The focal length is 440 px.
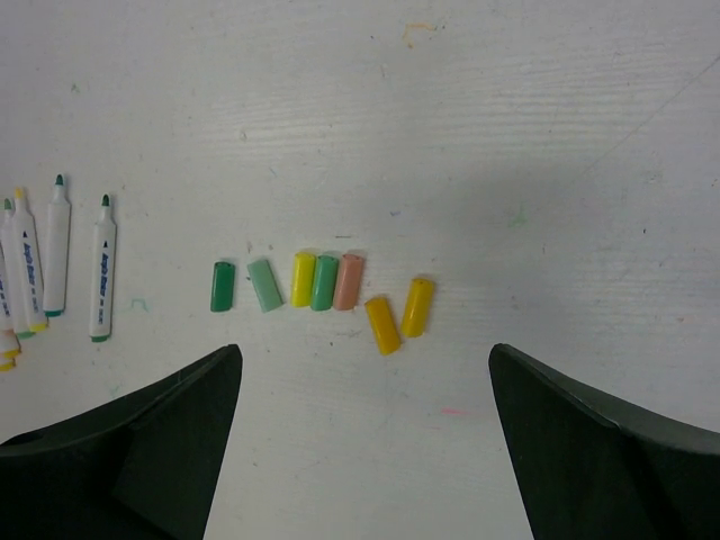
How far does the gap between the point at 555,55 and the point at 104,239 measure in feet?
0.96

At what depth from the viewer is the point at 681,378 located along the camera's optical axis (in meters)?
0.21

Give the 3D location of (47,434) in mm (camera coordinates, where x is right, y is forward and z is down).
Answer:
(-56, 76, 27)

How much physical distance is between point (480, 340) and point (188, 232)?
19.2cm

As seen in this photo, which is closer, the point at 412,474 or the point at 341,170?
the point at 341,170

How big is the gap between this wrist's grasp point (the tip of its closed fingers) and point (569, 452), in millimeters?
75

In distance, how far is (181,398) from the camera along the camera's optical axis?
99 mm

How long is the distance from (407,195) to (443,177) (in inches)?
0.81

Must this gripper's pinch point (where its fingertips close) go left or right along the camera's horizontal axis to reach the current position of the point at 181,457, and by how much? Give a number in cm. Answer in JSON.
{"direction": "left", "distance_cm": 4.1}

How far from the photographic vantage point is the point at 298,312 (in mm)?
271

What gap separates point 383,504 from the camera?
28.7 centimetres

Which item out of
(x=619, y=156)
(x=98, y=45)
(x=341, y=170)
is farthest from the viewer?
(x=98, y=45)

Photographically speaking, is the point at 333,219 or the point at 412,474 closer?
the point at 333,219

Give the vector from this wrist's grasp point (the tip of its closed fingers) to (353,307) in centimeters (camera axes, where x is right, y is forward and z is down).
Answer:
(-0.7, 10.4, 0.0)

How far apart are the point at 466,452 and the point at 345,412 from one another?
0.251 ft

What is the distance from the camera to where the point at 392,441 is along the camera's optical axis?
27.2cm

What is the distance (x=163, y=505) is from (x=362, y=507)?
0.23m

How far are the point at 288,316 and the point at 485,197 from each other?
137mm

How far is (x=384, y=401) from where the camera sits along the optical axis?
26.7cm

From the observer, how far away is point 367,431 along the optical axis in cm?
27.7

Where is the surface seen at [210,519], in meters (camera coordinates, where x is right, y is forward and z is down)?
(-0.126, 0.348, 0.192)

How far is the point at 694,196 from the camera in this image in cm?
18.9

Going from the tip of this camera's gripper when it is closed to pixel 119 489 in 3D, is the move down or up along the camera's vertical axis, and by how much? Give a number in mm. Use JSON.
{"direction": "down", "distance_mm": 18}

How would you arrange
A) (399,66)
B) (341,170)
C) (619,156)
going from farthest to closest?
1. (341,170)
2. (399,66)
3. (619,156)

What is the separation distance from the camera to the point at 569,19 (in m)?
0.19

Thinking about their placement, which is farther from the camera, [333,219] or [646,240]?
[333,219]

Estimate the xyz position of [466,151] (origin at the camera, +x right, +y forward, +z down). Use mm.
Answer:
(47, 215, -61)
